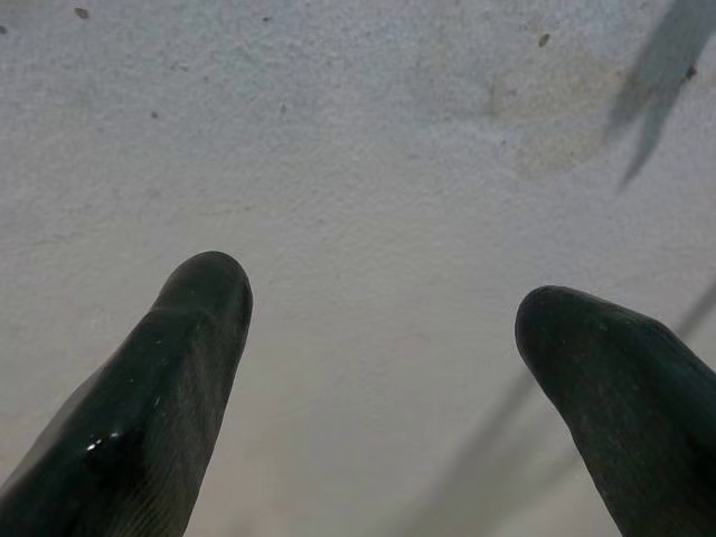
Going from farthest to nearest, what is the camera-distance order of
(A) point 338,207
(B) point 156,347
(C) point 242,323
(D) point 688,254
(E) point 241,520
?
(E) point 241,520 → (D) point 688,254 → (A) point 338,207 → (C) point 242,323 → (B) point 156,347

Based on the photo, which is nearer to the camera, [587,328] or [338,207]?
[587,328]

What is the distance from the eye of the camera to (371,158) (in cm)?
17.9

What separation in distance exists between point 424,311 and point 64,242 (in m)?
0.165

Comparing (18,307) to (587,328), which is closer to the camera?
(587,328)

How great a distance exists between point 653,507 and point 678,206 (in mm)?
201

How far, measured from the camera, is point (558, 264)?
23.0 centimetres

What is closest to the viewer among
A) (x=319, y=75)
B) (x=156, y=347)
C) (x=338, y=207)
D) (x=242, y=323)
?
(x=156, y=347)

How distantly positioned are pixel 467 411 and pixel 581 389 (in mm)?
227

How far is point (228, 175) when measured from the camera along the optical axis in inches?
6.85

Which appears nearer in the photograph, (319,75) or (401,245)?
(319,75)

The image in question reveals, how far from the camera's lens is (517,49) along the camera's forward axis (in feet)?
0.534

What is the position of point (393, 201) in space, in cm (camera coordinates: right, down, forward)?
(1.4, -2.7, 19.3)

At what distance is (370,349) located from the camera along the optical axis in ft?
0.809

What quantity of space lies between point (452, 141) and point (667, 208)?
0.121 m

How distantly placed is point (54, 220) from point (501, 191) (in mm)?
183

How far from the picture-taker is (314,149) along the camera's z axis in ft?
0.568

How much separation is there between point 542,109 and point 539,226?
58 millimetres

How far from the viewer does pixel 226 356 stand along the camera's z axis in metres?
0.085

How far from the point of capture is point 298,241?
0.197m

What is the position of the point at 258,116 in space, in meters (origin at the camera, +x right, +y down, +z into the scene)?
(-0.036, -0.053, 0.163)

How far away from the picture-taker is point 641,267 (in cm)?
24.0

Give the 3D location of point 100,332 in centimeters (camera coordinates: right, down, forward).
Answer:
(-12.1, 3.1, 21.1)
